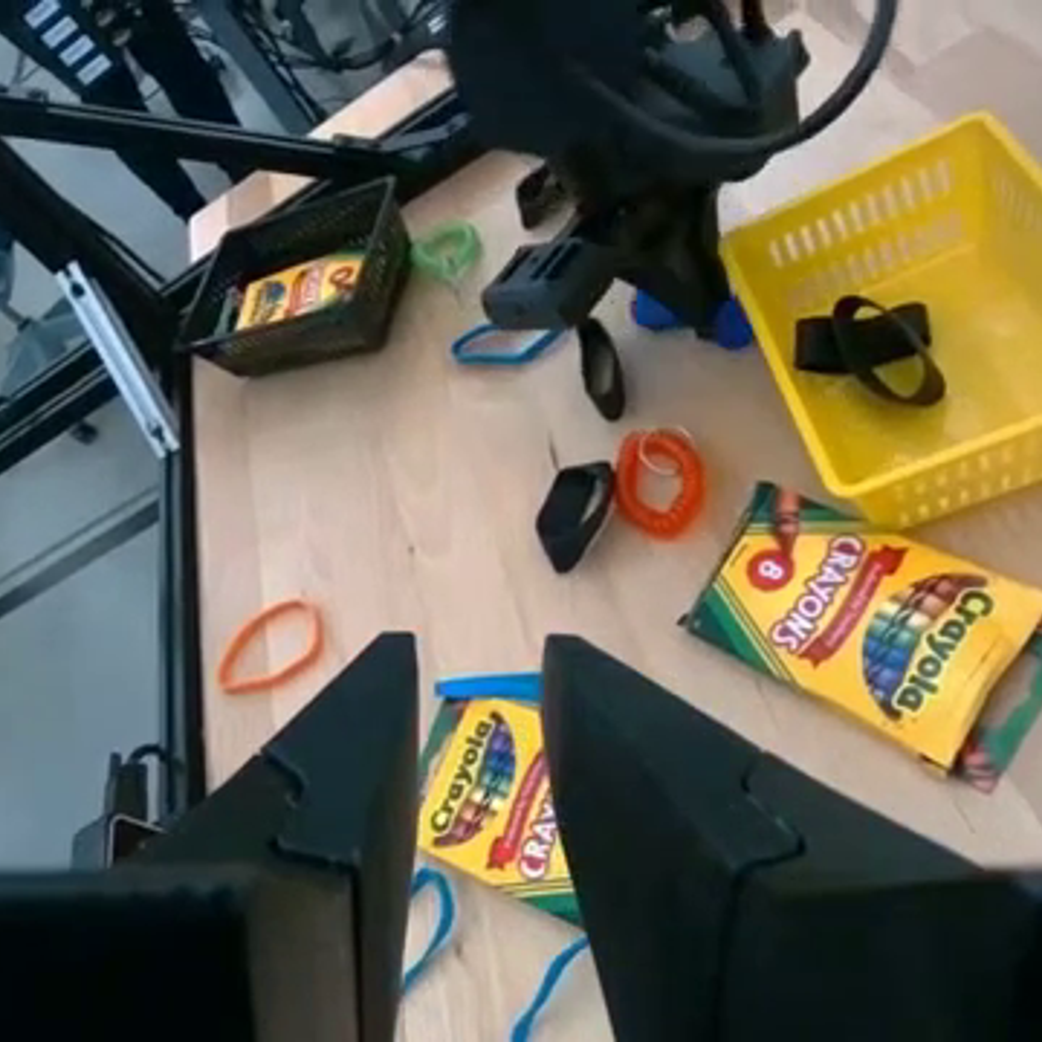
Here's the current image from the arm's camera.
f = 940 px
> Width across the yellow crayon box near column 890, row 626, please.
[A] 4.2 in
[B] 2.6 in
B
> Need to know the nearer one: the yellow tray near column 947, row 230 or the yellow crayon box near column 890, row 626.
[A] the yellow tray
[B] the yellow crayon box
B
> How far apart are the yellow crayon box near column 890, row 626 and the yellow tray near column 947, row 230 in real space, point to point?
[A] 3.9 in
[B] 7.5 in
B
